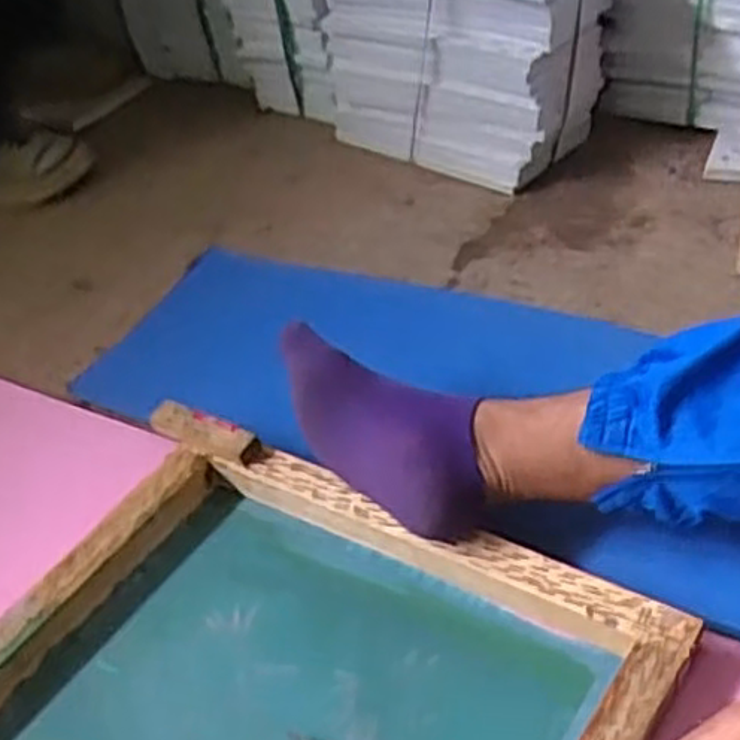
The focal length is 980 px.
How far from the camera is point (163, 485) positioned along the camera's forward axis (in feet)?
2.75

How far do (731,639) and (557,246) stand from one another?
1.688ft

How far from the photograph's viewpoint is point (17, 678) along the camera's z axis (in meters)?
0.74

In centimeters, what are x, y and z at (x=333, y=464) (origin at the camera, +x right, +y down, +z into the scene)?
(-2.8, 7.9, 80.0)

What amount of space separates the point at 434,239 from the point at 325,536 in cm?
44.0

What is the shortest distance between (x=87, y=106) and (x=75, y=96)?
0.202ft

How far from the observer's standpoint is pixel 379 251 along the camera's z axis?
1.12m

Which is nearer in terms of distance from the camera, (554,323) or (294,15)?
(554,323)

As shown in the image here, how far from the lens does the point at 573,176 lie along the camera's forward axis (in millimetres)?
1138

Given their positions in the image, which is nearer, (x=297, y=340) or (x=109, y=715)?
(x=109, y=715)

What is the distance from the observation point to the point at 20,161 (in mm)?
1285

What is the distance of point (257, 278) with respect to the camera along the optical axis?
1.02m

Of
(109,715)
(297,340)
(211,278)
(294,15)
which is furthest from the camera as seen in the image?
(294,15)

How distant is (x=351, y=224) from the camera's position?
43.84 inches

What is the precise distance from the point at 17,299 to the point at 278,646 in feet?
1.77

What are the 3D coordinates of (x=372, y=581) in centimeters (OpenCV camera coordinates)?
(0.2, 16.8, 76.6)

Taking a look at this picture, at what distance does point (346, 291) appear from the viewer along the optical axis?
0.99 meters

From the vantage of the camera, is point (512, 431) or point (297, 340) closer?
point (512, 431)

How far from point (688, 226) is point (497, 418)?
1.401ft

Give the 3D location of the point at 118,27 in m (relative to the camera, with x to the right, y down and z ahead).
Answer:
(-0.319, -0.434, 1.429)

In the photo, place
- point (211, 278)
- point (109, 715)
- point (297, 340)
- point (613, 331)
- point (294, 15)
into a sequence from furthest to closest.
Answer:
point (294, 15)
point (211, 278)
point (613, 331)
point (297, 340)
point (109, 715)

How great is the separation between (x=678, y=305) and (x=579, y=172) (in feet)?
0.82

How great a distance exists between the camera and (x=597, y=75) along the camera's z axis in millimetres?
1195
